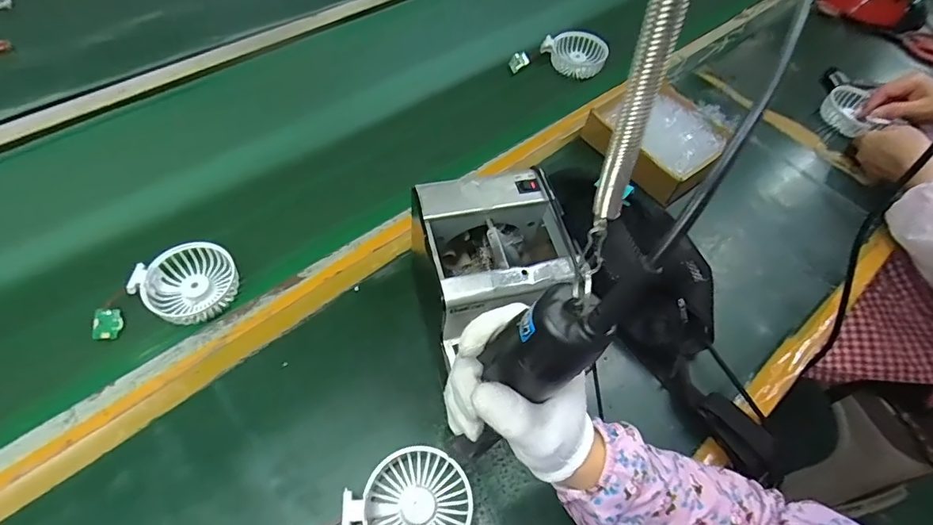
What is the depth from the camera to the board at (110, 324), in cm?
48.8
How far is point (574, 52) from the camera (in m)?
0.73
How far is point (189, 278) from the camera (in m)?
0.50
